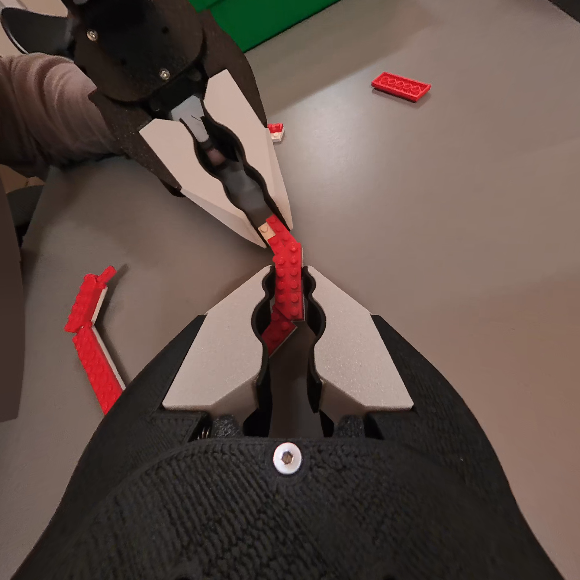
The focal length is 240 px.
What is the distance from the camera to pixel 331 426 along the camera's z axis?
0.426 ft

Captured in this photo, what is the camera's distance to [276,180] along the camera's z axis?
0.519 feet

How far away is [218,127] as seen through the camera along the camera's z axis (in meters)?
0.150

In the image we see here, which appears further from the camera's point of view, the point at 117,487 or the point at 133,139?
the point at 133,139

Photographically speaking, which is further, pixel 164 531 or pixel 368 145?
pixel 368 145

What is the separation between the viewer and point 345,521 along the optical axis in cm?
4.2

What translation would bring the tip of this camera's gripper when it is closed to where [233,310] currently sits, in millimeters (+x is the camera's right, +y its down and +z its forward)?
(-23, 22, -55)

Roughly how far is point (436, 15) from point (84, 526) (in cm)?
40.3

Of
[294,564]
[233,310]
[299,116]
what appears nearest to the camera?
[294,564]

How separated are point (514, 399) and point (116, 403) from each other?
16.1 cm

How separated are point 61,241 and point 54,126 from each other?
131 mm

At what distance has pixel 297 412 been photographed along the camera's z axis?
137 mm

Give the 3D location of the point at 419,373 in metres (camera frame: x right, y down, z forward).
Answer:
(0.039, 0.025, 0.072)

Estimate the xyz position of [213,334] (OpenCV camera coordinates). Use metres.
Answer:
(-0.027, 0.016, 0.086)

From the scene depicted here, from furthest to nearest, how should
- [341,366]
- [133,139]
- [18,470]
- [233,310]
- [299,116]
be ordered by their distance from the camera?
[299,116] → [18,470] → [133,139] → [233,310] → [341,366]

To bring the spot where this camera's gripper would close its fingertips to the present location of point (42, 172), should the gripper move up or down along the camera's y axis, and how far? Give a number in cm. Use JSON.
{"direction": "up", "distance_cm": 14.7}

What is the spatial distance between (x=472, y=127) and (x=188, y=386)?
0.242 metres

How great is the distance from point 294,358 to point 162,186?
22.6 cm

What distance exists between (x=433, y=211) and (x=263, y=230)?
0.114 m

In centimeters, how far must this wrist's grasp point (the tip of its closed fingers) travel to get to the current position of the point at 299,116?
17.4

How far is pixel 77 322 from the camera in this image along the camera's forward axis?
0.633 feet

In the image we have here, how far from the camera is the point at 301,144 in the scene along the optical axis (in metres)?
0.220

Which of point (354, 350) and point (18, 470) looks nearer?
point (354, 350)

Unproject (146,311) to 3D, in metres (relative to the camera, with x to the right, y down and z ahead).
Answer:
(-0.115, 0.017, 0.196)

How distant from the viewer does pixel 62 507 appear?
0.047 m

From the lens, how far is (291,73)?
0.266 m

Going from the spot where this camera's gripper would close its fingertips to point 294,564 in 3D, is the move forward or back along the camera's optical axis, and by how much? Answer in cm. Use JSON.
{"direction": "back", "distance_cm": 11.5}
